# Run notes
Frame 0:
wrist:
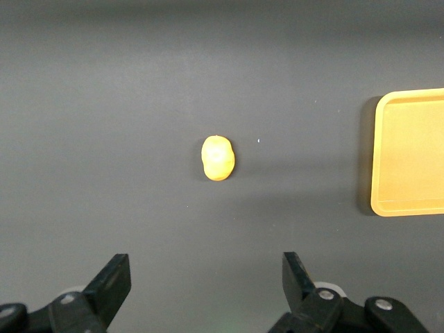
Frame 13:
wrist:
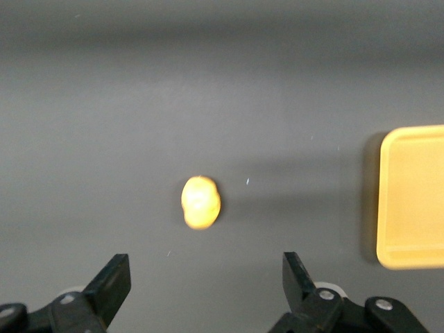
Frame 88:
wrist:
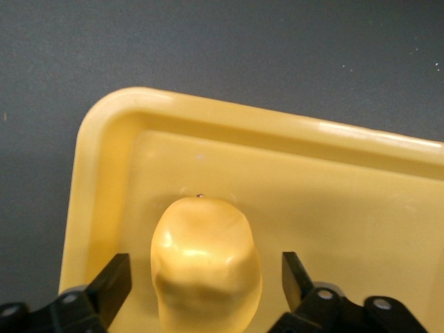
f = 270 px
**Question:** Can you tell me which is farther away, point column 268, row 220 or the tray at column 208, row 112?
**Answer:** point column 268, row 220

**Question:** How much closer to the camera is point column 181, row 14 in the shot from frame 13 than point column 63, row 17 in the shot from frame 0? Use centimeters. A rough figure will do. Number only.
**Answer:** 7

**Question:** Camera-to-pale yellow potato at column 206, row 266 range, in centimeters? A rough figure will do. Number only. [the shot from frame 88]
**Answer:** 15

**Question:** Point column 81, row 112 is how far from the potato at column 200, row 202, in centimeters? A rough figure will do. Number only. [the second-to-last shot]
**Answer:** 28

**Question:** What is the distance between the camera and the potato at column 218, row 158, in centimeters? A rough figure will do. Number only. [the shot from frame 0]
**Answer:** 54

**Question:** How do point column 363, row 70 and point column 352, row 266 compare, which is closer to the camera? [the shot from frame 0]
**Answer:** point column 363, row 70

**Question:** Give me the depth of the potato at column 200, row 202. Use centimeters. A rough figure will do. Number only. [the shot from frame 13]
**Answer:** 48

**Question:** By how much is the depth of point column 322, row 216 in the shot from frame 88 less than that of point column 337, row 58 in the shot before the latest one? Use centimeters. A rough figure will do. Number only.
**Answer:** 27

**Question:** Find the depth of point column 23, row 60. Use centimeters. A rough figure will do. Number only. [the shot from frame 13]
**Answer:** 49

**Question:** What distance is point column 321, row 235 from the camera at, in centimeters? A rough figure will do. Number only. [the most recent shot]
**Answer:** 20

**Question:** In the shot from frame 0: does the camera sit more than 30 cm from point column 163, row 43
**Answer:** Yes

